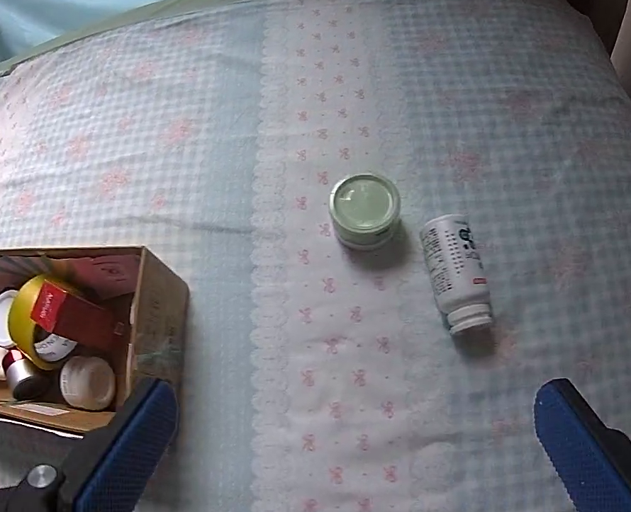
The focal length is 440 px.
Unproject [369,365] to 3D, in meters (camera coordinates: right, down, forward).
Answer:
(0.049, 0.101, 0.390)

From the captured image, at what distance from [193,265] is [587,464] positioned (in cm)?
42.9

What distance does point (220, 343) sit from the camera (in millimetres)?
421

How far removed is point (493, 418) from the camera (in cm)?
34.7

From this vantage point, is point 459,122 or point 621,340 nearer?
point 621,340

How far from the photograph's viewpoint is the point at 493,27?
52.6 cm

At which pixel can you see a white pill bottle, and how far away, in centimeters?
(454, 270), 36.6 centimeters

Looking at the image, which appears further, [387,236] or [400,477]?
[387,236]

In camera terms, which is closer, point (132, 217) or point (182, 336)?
point (182, 336)

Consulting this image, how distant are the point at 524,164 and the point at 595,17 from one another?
1.613 feet

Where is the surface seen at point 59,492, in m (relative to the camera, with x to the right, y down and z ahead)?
(-0.052, 0.046, 0.066)

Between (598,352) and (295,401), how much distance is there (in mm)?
296

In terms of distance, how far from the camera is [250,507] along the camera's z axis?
348 mm

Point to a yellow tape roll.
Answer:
[25,319]

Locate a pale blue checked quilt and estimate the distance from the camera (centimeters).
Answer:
(281, 96), 52.7 centimeters

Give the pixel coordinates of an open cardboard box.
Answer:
(157,302)

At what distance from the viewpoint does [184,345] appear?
1.391 ft

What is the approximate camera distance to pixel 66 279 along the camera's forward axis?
0.42 m

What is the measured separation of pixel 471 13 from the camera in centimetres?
54.1

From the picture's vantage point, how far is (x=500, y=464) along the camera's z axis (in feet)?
1.08

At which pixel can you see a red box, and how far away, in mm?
(75,319), 362 mm

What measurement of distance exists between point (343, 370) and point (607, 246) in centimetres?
30.5

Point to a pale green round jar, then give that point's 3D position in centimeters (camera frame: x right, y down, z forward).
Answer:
(366,209), at (4.8, -4.4, 40.9)
